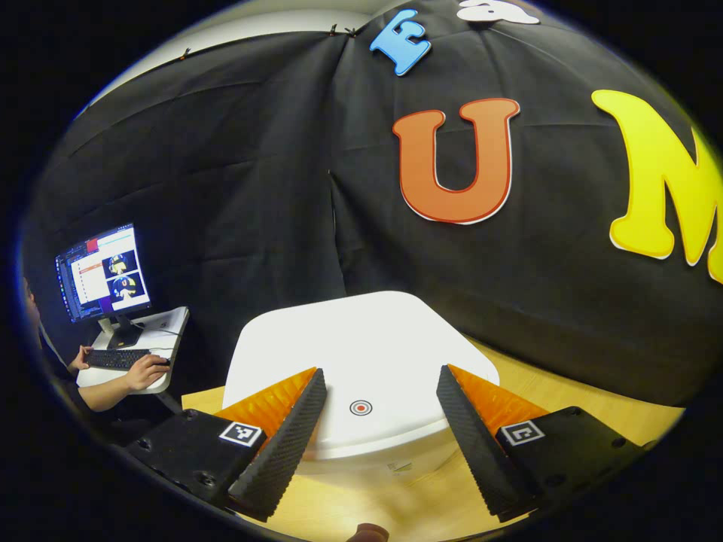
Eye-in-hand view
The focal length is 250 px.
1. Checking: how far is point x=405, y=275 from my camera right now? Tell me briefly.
Estimated at 601 millimeters.
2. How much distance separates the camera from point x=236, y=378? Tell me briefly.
The depth is 158 millimeters.
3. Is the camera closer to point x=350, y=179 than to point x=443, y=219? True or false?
false
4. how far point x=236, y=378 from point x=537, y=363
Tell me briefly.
About 512 millimeters apart.
